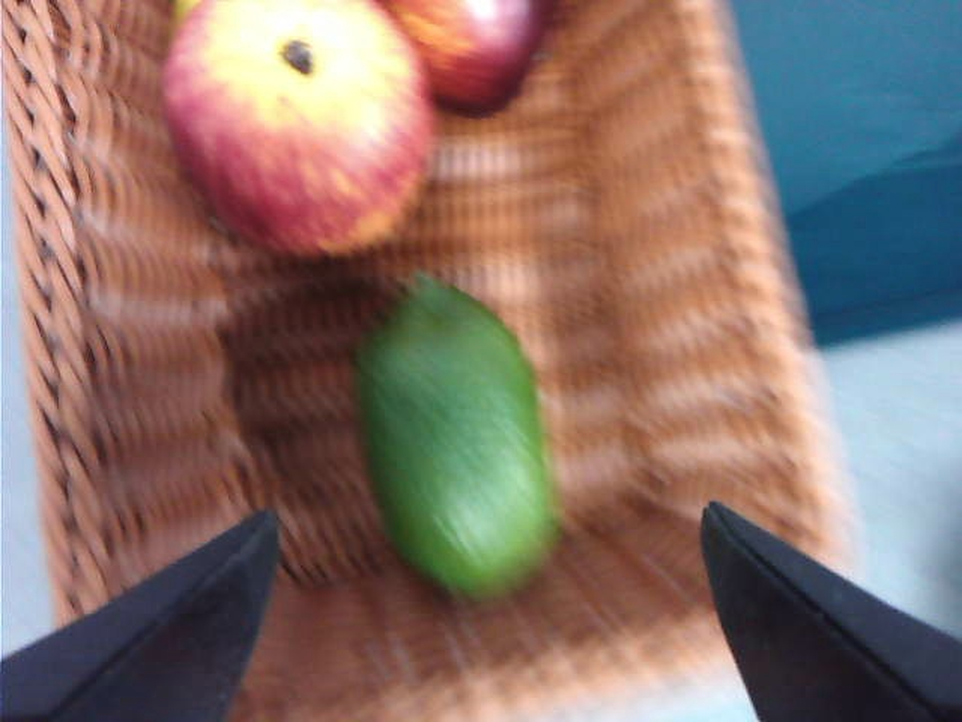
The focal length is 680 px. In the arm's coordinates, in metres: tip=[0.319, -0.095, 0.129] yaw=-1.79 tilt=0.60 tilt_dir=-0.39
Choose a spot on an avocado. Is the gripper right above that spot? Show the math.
Avocado: pixel (451, 444)
Going straight down, the gripper lands at: (474, 524)
Gap right in the picture ≈ -0.006 m
Gap up in the picture ≈ 0.020 m
Picture right, in the arm's axes = (cos(yaw), sin(yaw)) = (cos(-1.79), sin(-1.79)) = (-0.217, -0.976)
Picture up, in the arm's axes = (-sin(yaw), cos(yaw)) = (0.976, -0.217)
Move = gap right · picture right + gap up · picture up = -0.006 · (-0.217, -0.976) + 0.020 · (0.976, -0.217) = (0.021, 0.002) m
New position = tip + move = (0.319, -0.095) + (0.021, 0.002) = (0.340, -0.093) m
Distance to move = √(0.021² + 0.002²) = 0.021 m
Lined up (within 0.02 m)? 0.021 ≥ 0.02, so no
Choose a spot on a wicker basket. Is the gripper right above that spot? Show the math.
Wicker basket: pixel (60, 376)
Going straight down, the gripper lands at: (474, 524)
Gap right in the picture ≈ -0.097 m
Gap up in the picture ≈ 0.035 m
Picture right, in the arm's axes = (cos(yaw), sin(yaw)) = (cos(-1.79), sin(-1.79)) = (-0.217, -0.976)
Picture up, in the arm's axes = (-sin(yaw), cos(yaw)) = (0.976, -0.217)
Move = gap right · picture right + gap up · picture up = -0.097 · (-0.217, -0.976) + 0.035 · (0.976, -0.217) = (0.055, 0.087) m
New position = tip + move = (0.319, -0.095) + (0.055, 0.087) = (0.374, -0.008) m
Distance to move = √(0.055² + 0.087²) = 0.103 m
Lined up (within 0.02 m)? 0.103 ≥ 0.02, so no
